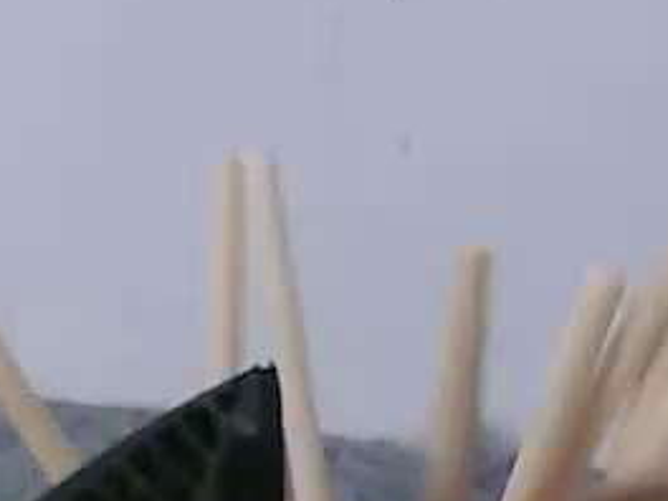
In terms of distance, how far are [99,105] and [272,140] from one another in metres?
0.07

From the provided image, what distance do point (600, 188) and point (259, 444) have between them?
0.897ft

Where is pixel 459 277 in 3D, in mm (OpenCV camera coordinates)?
(44, 9, 403)

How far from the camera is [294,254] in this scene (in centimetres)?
42.8

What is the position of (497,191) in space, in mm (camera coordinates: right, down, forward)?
(55, -20, 383)

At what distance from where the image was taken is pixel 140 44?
413 mm

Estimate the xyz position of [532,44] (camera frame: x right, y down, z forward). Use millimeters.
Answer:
(63, -65, 354)

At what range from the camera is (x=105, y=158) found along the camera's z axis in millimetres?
444

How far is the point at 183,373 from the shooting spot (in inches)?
18.77

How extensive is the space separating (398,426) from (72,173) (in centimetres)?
16.2

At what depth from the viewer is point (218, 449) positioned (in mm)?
109

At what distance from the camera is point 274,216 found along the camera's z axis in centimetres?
42.1

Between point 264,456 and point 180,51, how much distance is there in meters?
0.31

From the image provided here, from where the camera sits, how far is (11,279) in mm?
494

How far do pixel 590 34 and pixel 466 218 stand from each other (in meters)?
0.08

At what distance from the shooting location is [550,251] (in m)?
0.39

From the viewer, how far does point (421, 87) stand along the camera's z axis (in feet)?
1.24

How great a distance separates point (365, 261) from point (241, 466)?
0.30m
